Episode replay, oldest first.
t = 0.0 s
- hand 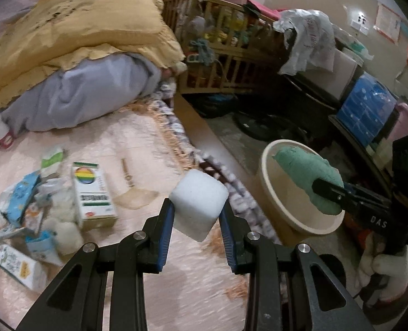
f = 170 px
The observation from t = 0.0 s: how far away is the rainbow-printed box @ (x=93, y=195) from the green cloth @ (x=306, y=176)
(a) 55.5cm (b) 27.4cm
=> b
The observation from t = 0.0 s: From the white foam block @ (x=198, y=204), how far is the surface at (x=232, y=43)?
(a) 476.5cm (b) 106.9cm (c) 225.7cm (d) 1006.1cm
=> b
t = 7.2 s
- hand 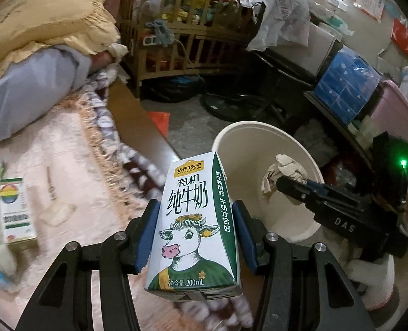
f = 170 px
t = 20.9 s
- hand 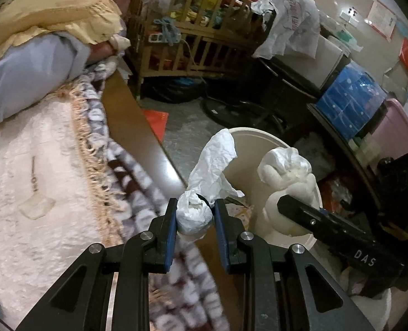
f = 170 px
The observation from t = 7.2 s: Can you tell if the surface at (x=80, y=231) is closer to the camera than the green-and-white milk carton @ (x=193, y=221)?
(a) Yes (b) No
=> b
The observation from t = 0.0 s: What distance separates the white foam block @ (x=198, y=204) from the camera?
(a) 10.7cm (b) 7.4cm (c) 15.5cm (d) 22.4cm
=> a
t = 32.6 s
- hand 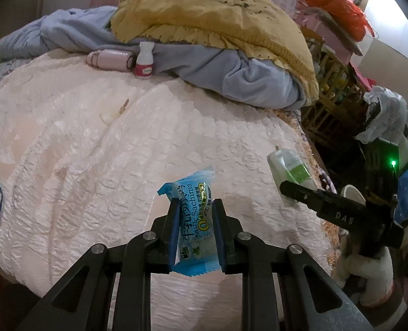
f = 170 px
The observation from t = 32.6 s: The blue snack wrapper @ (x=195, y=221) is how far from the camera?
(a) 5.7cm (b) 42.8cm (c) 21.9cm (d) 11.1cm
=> d
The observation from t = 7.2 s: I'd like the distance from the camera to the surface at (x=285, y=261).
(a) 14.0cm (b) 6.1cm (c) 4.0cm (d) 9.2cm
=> b
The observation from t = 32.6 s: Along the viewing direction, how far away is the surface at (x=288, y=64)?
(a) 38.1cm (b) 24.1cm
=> a
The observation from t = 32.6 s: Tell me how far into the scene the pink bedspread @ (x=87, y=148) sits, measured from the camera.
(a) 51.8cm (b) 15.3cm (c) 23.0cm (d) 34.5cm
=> c
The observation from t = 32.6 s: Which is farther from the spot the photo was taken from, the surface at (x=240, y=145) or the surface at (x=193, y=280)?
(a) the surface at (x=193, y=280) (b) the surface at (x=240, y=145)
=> b
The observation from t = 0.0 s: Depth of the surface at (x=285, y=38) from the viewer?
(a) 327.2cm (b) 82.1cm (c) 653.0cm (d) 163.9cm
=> b
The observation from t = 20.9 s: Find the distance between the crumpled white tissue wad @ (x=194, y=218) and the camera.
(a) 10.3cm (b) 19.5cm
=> a
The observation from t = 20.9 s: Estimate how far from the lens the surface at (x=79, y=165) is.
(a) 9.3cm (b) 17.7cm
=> b
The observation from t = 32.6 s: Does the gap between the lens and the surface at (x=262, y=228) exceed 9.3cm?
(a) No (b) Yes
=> b
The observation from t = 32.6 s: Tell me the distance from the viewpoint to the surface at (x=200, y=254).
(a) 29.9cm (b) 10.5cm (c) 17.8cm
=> b
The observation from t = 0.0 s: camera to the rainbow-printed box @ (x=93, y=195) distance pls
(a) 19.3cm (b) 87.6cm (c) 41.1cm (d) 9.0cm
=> a
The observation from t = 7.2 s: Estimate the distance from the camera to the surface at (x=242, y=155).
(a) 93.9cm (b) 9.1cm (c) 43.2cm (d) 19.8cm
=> c
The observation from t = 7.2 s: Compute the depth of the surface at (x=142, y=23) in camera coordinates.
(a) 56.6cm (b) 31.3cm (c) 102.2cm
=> a
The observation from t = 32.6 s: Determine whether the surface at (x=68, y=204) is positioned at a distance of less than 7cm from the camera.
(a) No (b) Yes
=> a
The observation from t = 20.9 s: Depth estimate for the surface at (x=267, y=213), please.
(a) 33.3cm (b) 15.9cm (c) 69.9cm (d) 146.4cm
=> b
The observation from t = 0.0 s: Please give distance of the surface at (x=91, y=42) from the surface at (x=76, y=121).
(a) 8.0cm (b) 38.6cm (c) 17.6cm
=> c
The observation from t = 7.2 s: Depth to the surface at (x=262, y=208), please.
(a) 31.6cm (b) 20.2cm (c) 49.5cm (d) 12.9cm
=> c
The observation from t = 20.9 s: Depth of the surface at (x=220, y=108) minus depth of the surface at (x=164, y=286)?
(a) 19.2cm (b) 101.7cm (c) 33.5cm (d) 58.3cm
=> b
